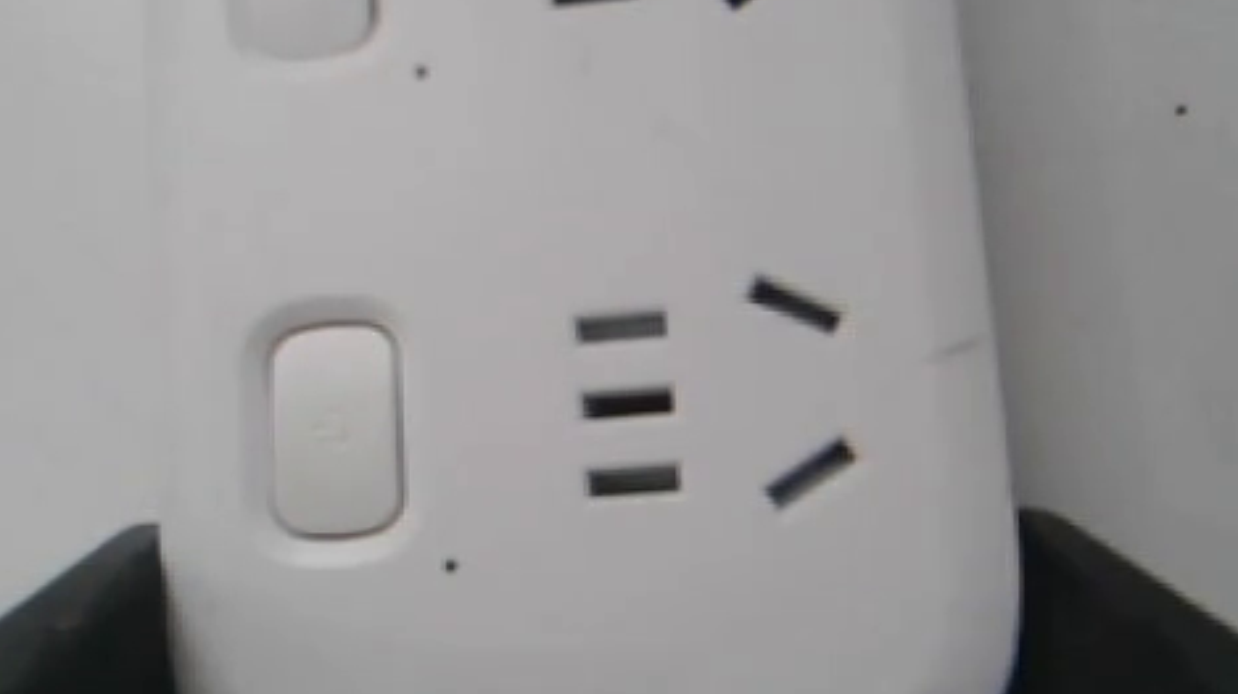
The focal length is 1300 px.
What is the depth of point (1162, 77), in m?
0.132
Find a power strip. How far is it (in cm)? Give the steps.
Pixel: (592, 500)
Edge pixels: (170, 289), (982, 264)
Apparent span = sqrt((982 - 170)^2 + (289 - 264)^2) = 812 px
Actual span: about 6.6 cm
Depth = focal length * actual span / apparent span = 1300 * 6.6 / 812 = 10.6 cm
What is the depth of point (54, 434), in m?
0.142
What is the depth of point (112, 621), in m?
0.102
